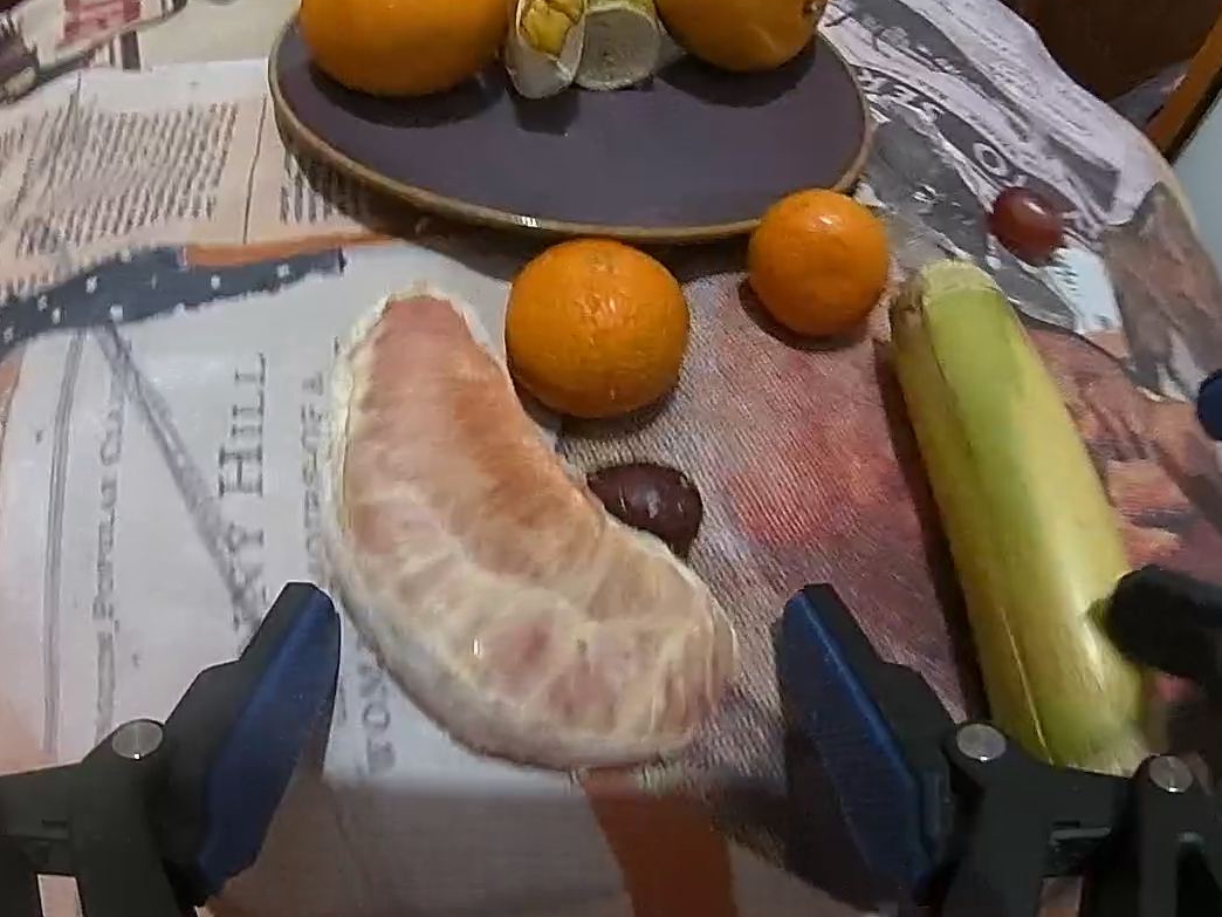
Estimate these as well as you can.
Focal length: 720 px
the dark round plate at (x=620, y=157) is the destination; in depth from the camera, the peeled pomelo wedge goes farther
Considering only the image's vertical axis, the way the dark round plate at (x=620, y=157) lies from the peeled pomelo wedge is up.
